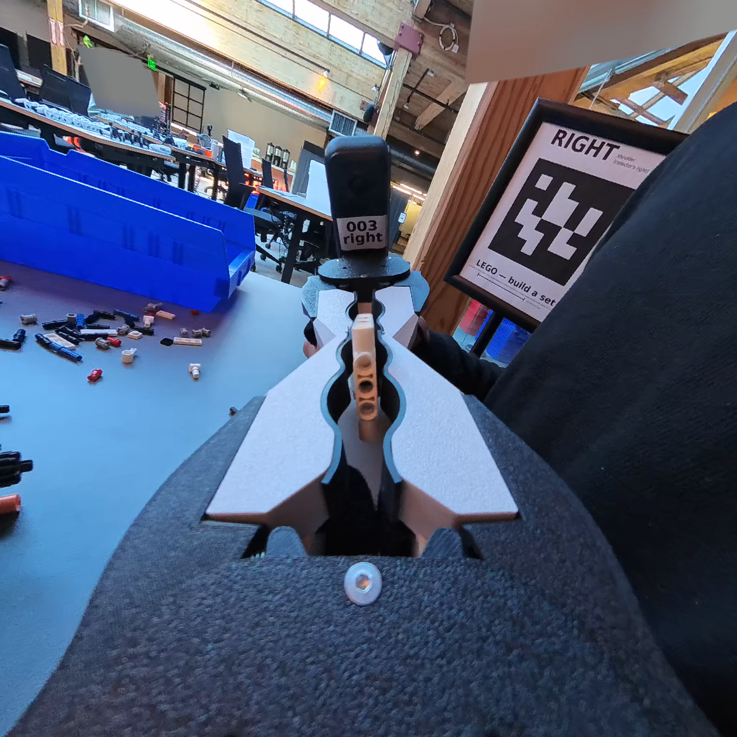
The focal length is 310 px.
How far away does the surface at (610, 492) sit from the point where this was shot?
=> Looking through the camera, the surface at (610, 492) is about 18.1 cm away.
How do the surface at (507, 194) and the surface at (687, 528) compare, which is closer to the camera?
=> Between the surface at (687, 528) and the surface at (507, 194), the nearer to the camera turns out to be the surface at (687, 528).
What's the additional depth of the surface at (417, 26) compared with the surface at (60, 447)?
=> The front-to-back separation from the surface at (60, 447) back to the surface at (417, 26) is 359.4 cm.
Would you say the surface at (400, 473) lies more than 10 cm from where the camera is? (Y/N)
=> N.
How far is it from the surface at (60, 447) over to the surface at (507, 194)?
=> The surface at (60, 447) and the surface at (507, 194) are 65.7 cm apart.
Find the depth of the surface at (524, 300).
=> The distance between the lens and the surface at (524, 300) is 55.5 cm.
Say how far the surface at (417, 26) is from the surface at (524, 300).
=> In the real scene, the surface at (417, 26) and the surface at (524, 300) are separated by 518.0 cm, point to point.
